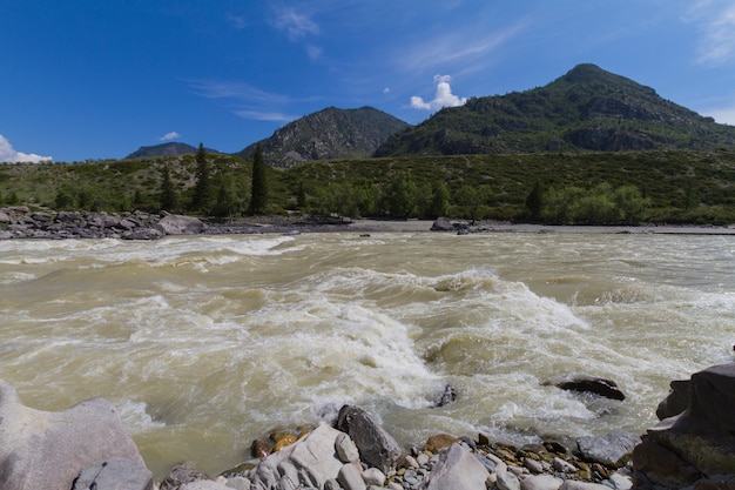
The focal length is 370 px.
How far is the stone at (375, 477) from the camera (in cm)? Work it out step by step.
Edges: (362, 476), (385, 476)
Physical size ≈ 28.5 cm
Apparent size = 385 − 362 = 23 px
Distance from the camera = focal length × physical size / apparent size = 370 × 28.5 / 23 = 458.5 cm
